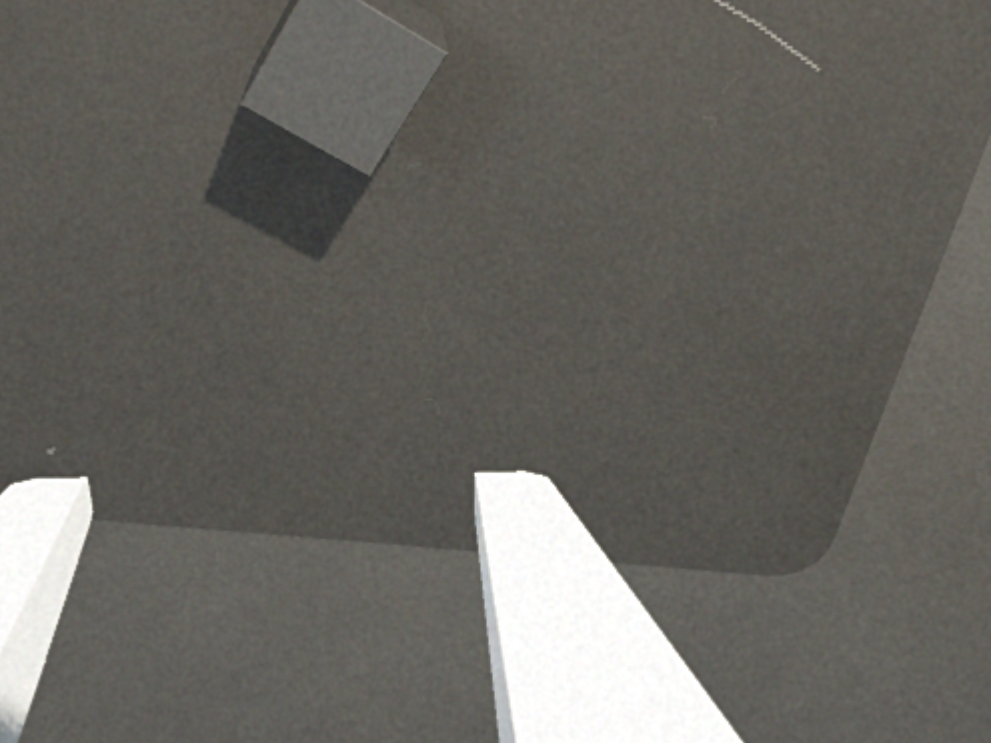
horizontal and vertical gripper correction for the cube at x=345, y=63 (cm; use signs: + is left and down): -0.2, -1.0
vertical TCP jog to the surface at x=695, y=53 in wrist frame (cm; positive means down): -0.5
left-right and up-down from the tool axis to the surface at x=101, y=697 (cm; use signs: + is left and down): +7.2, +18.2
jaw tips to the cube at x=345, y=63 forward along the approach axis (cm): 11.8
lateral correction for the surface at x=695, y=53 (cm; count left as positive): -7.6
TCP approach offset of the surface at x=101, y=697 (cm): 15.1
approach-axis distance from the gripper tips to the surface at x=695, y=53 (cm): 14.8
